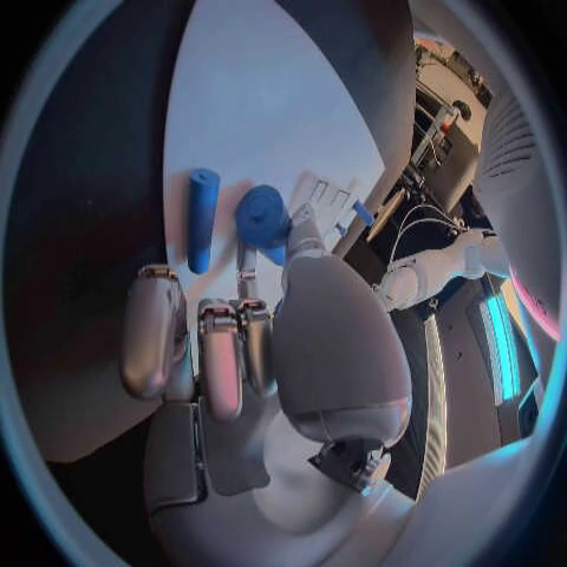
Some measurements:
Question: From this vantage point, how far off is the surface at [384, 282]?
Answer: I'd estimate 38.3 centimetres.

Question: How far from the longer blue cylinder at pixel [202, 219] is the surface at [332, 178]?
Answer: Around 14.9 centimetres.

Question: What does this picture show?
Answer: A robotic hand with grey fingers is reaching over a pale tabletop and holding a blue object.

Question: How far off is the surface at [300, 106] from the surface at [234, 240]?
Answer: 9.3 centimetres or so.

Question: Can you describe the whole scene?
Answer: A fisheye view looks past a grey and silver robotic hand at a pale tabletop with blue objects and a white piece on it. The surroundings on the left are dark, while cables and equipment can be seen on the right. Another white robotic part is also visible on the right, near a glowing cyan strip.

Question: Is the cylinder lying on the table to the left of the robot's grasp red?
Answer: No, that cylinder is blue.

